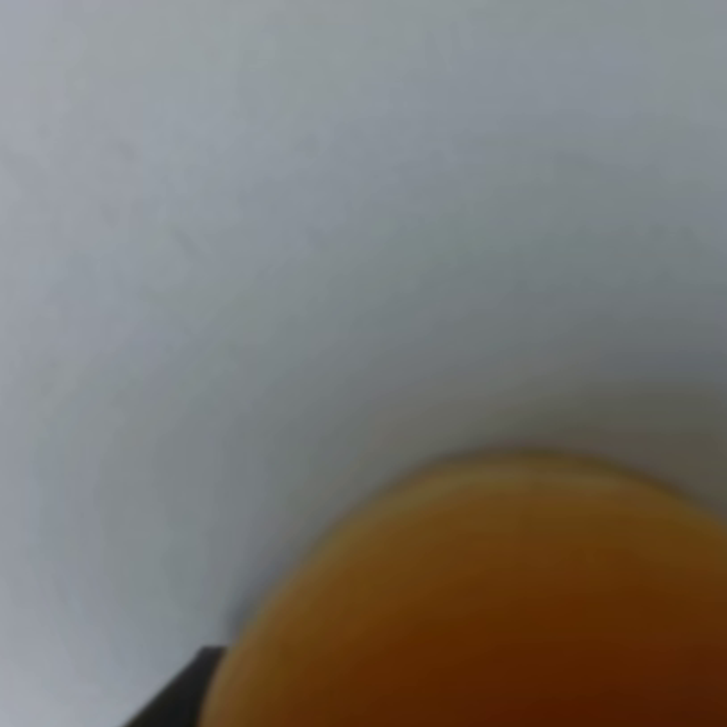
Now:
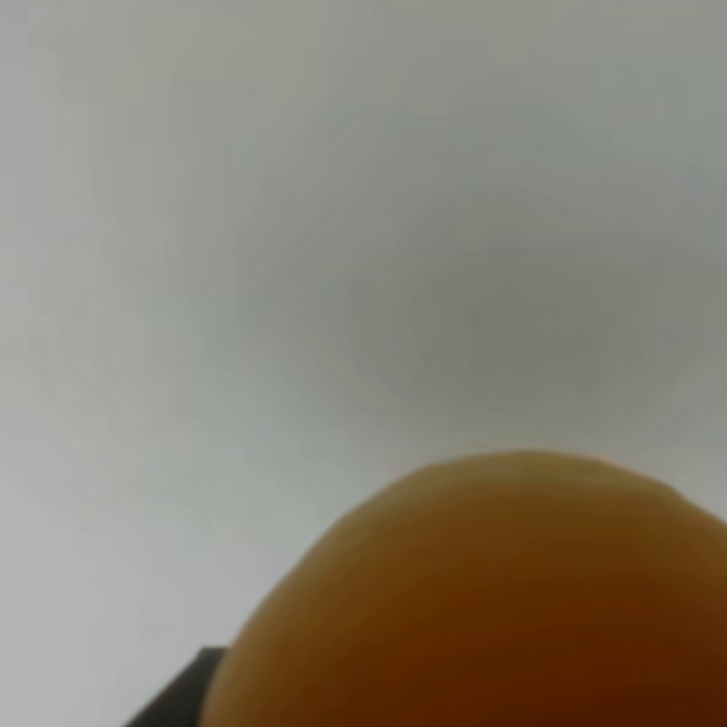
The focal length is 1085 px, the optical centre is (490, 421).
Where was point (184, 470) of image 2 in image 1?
[108, 425]
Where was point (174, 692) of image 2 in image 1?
on the gripper
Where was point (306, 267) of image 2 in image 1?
[260, 102]
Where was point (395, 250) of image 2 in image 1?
[394, 69]
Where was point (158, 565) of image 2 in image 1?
[84, 563]
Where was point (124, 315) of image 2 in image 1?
out of view
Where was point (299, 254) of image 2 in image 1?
[247, 82]
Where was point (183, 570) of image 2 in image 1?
[120, 570]
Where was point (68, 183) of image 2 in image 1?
out of view
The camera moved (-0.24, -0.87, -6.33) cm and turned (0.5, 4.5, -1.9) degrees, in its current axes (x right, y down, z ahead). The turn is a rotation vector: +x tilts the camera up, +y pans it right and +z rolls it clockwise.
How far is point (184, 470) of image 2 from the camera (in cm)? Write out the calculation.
In image 1: (108, 425)
Lens distortion: small
Without the rotation = (108, 425) rotated by (-0.5, -4.5, 1.9) degrees = (9, 420)
Parallax in x = 9 − 184 = -175 px
Pixels from centre = 9 − 490 = -481 px
Depth = (focal length × move right − pixels from centre × move ahead) ÷ parallax = (1085 × (-0.24) − (-481) × (-6.33)) ÷ (-175) = (-260.4 − 3044.73) ÷ (-175) = -3305.13 ÷ (-175) = 18.9 cm
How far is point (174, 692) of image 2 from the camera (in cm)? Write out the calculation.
In image 1: it moves with the camera, so can't triangulate
Depth by eye ≈ 11.8 cm
